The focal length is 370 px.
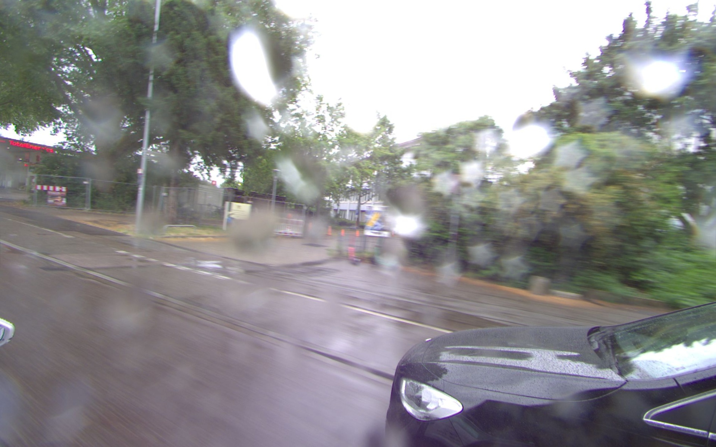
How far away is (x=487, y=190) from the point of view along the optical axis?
37.4 feet

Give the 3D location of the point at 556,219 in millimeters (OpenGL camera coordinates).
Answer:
(5073, 357, -9473)

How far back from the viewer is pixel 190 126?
1785 centimetres

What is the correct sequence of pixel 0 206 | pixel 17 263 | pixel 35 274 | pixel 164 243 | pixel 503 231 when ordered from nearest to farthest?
pixel 35 274, pixel 17 263, pixel 503 231, pixel 164 243, pixel 0 206

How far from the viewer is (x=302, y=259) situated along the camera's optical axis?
13316 mm

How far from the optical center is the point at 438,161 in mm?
12715

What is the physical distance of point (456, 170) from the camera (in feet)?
40.6

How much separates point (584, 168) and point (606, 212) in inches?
106

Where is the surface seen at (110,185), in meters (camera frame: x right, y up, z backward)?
(-16.73, 3.09, -24.72)

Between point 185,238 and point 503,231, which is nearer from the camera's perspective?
point 503,231

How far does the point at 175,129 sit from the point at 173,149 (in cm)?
98

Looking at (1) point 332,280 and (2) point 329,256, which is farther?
(2) point 329,256

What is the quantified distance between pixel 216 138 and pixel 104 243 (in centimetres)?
577

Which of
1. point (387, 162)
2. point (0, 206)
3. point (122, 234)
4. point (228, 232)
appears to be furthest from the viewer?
point (387, 162)

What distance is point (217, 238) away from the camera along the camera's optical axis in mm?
17027

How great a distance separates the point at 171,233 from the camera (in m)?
15.9

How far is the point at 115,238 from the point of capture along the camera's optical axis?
13.3m

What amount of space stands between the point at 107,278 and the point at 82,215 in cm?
1663

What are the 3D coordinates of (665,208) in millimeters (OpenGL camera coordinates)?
(9543, 761, -11482)

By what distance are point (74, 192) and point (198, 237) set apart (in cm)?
1391

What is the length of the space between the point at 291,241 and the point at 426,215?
9.72 metres

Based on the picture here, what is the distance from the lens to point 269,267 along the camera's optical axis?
35.9 ft

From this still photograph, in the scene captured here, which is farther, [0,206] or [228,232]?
[0,206]
